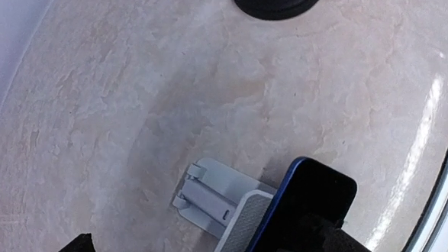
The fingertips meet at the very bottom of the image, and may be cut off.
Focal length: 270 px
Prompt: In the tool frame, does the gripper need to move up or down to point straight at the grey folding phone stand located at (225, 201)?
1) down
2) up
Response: 1)

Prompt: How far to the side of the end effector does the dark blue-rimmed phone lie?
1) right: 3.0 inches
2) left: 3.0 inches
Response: 1)

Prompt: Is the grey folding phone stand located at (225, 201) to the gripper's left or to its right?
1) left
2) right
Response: 2)

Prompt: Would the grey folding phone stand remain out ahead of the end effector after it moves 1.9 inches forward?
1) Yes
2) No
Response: 1)

